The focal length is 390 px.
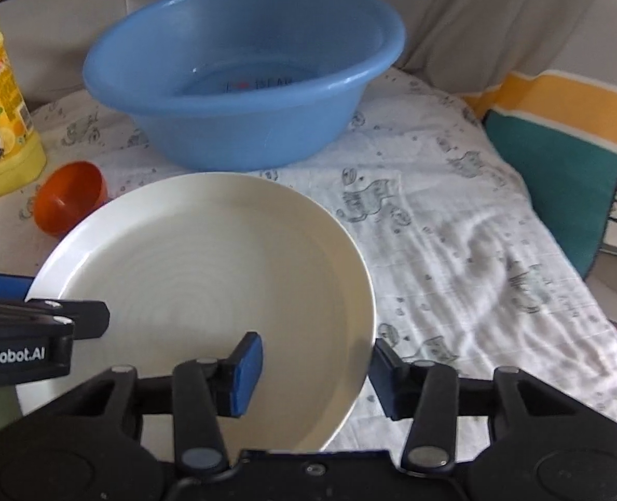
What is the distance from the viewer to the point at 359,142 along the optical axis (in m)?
0.32

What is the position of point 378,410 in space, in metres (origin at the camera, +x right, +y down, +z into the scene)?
(0.035, 0.080, 0.180)

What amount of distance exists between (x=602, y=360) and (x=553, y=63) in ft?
0.96

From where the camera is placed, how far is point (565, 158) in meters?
0.30

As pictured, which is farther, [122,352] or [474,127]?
[474,127]

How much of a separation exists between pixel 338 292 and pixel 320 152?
180 mm

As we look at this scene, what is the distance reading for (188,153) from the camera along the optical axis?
0.28 metres

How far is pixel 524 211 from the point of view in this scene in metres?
0.28

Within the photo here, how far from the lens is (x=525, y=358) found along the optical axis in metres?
0.19

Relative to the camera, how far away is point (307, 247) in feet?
0.59

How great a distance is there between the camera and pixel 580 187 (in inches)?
11.25

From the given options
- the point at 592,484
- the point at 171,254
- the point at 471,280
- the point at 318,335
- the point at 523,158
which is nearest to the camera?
the point at 592,484

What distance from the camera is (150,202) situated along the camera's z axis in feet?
0.65

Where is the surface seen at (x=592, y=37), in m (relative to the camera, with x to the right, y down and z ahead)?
(0.268, -0.203, 0.247)

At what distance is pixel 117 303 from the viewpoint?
17.9 cm

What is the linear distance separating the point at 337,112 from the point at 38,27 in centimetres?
41.4

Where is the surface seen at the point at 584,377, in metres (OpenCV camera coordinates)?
(0.165, 0.076, 0.179)

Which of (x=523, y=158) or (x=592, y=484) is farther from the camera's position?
(x=523, y=158)

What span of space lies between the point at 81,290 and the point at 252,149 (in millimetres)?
156

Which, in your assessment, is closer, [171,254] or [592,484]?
[592,484]

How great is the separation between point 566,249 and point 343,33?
298 millimetres

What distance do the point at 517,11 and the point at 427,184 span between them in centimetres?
26.6

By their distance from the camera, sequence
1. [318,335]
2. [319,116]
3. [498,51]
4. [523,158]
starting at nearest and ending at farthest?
[318,335] < [319,116] < [523,158] < [498,51]
